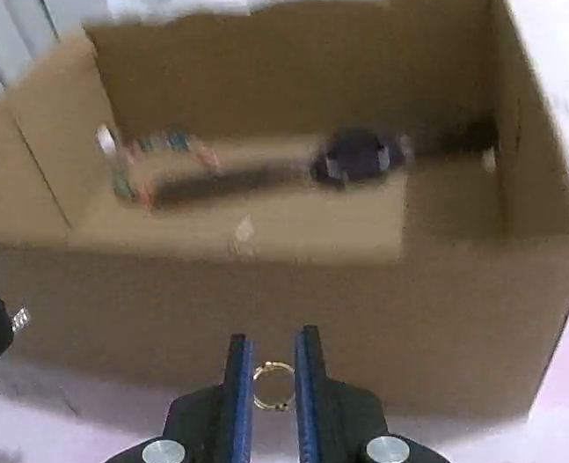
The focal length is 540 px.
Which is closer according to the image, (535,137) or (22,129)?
(535,137)

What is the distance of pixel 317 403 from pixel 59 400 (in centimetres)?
22.3

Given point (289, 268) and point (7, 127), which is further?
point (7, 127)

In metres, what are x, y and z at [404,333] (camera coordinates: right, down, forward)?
(0.041, 0.034, 0.177)

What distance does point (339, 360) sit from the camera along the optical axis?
0.20 m

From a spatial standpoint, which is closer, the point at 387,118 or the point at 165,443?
the point at 165,443

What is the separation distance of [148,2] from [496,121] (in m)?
1.71

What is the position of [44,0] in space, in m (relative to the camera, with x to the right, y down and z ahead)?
(-0.881, -0.848, 1.719)

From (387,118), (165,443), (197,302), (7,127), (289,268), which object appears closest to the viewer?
(165,443)

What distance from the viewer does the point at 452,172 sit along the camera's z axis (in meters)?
0.34

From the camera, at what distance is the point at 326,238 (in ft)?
1.03

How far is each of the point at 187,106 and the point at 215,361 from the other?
0.23m

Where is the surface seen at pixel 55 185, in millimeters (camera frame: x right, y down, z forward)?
(-157, -31, 348)

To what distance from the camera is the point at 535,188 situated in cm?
20.5

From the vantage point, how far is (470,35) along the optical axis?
0.31 metres

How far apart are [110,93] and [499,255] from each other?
1.124ft

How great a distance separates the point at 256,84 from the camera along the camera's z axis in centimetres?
36.9

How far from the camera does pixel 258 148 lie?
1.295ft

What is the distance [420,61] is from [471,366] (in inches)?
8.49

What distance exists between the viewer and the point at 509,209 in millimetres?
274

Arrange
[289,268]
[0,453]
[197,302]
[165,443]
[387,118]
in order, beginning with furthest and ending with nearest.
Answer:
1. [387,118]
2. [0,453]
3. [197,302]
4. [289,268]
5. [165,443]

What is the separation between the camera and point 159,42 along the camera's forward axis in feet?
1.18

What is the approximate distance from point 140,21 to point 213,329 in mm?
250
